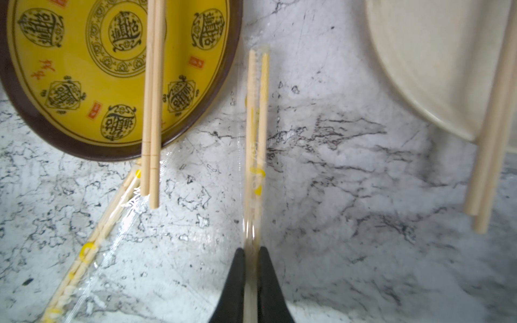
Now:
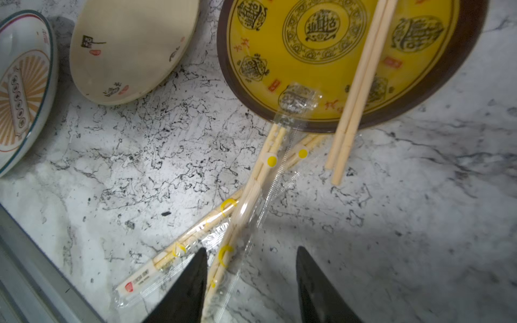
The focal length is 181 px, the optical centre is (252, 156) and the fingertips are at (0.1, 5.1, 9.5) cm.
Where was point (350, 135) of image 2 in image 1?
[153, 157]
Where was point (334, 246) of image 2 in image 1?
[191, 250]
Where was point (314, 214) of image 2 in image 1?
[169, 228]
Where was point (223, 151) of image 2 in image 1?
[68, 194]
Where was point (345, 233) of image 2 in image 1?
[198, 236]
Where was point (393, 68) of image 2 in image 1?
[198, 69]
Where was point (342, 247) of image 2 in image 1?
[198, 249]
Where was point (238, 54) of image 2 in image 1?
[41, 83]
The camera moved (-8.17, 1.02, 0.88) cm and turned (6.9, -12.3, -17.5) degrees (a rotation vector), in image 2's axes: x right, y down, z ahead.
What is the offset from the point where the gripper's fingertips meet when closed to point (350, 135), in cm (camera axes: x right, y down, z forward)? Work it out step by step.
Same point in image 1: (153, 157)
Lens distortion: small
Without the rotation = (153, 157) rotated by (-6.9, 12.3, 17.5) degrees = (199, 156)
Shift in x = 199 - 350 = -151 px
Pixels from centre = 199 - 252 = -53 px
Depth = (focal length × move right - pixels from centre × move ahead) / shift = (181 × (-8.17) - (-53) × 0.88) / (-151) = (-1478.77 - (-46.64)) / (-151) = -1432.13 / (-151) = 9.5 cm
Right of the camera = (x - centre x) × depth / focal length = (350 - 252) × 9.5 / 181 = 5.1 cm
Down from the camera = (y - centre y) × depth / focal length = (135 - 156) × 9.5 / 181 = -1.1 cm
From the fingertips = (right, down, depth) - fingertips = (5.1, -1.1, 9.5) - (0.1, 5.1, 9.5) = (5.0, -6.2, 0.0) cm
Between the fingers? no
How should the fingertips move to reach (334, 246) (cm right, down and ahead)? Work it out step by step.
Same point in image 1: (191, 250)
Lens distortion: small
Without the rotation = (191, 250) rotated by (-6.9, 12.3, 17.5) degrees = (201, 254)
Shift in x = 201 - 334 = -133 px
Pixels from centre = 201 - 252 = -51 px
Depth = (focal length × move right - pixels from centre × move ahead) / shift = (181 × (-8.17) - (-51) × 0.88) / (-133) = (-1478.77 - (-44.88)) / (-133) = -1433.89 / (-133) = 10.8 cm
Right of the camera ≈ 4.9 cm
Down from the camera ≈ 5.0 cm
From the fingertips = (right, down, depth) - fingertips = (4.9, 5.0, 10.8) - (0.1, 5.1, 9.5) = (4.8, -0.1, 1.3) cm
Between the fingers? maybe
